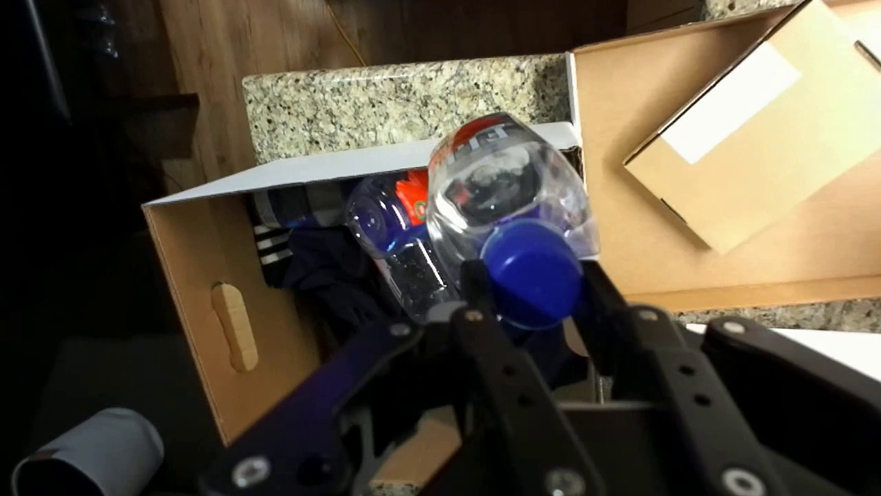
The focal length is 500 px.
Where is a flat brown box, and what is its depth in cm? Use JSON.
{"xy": [770, 151], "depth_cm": 54.1}
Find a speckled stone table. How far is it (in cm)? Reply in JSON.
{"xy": [413, 96], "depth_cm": 63.9}
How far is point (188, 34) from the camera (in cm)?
154.3
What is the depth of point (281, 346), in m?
0.652
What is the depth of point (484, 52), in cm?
140.7
